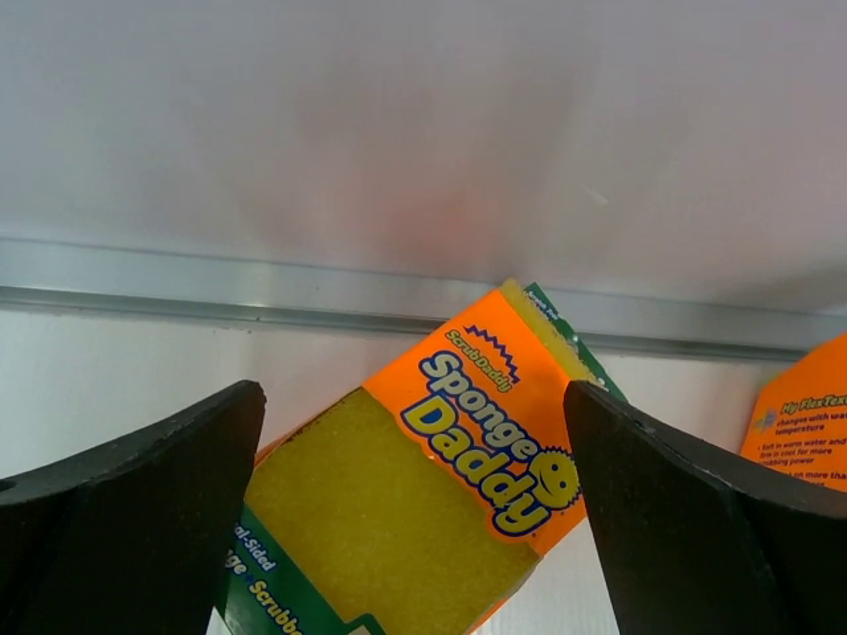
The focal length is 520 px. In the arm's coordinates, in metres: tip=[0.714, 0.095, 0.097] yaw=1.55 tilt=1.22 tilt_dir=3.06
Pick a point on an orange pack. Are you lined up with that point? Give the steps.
Orange pack: at (798, 426)
Where the gripper would land if lowered vertically: (410, 392)
Offset right in the image ≈ 0.164 m
Offset up in the image ≈ -0.001 m
Image right, in the arm's axes = (cos(yaw), sin(yaw)) = (cos(1.55), sin(1.55)) = (0.021, 1.000)
Image up, in the arm's axes = (-sin(yaw), cos(yaw)) = (-1.000, 0.021)
Move = offset right * image right + offset up * image up = 0.164 * (0.021, 1.000) + (-0.001) * (-1.000, 0.021) = (0.004, 0.164) m
Goal = tip + move = (0.714, 0.095) + (0.004, 0.164) = (0.718, 0.259) m
Length of the move = sqrt(0.004^2 + 0.164^2) = 0.164 m
Lined up (within 0.02 m)? 0.164 >= 0.02, so no
